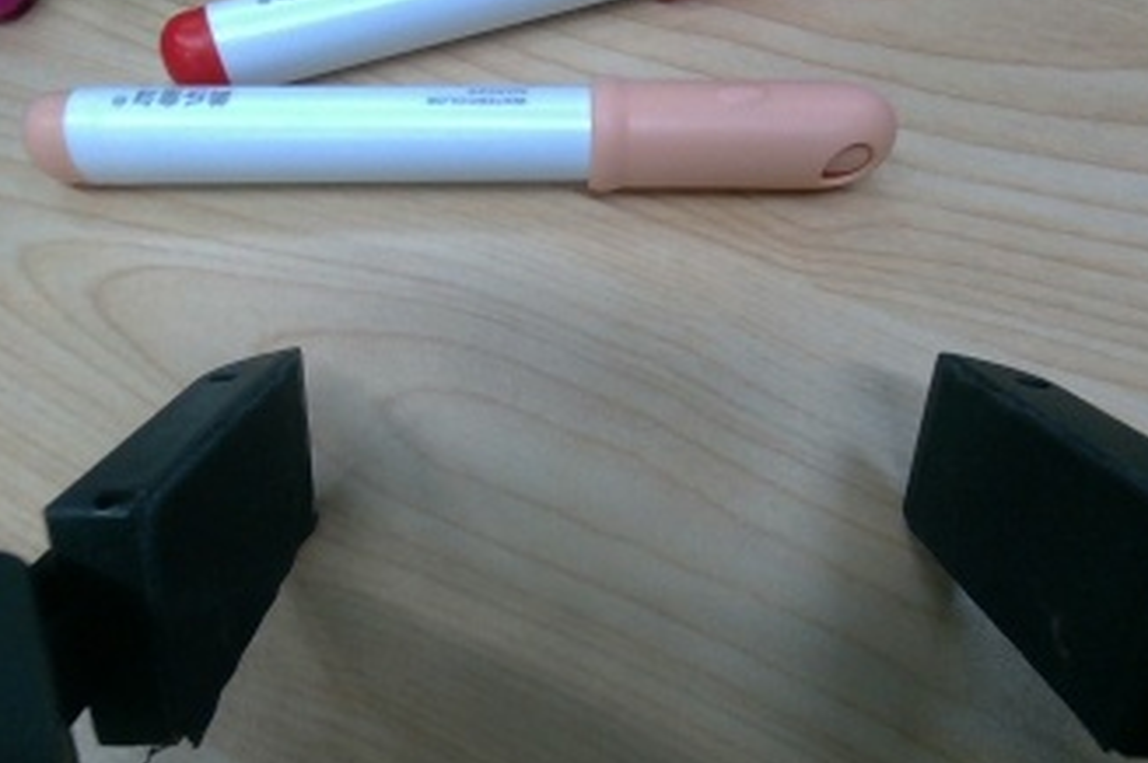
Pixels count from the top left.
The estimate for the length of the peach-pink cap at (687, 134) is 5 centimeters.
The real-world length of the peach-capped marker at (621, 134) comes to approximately 13 centimeters.
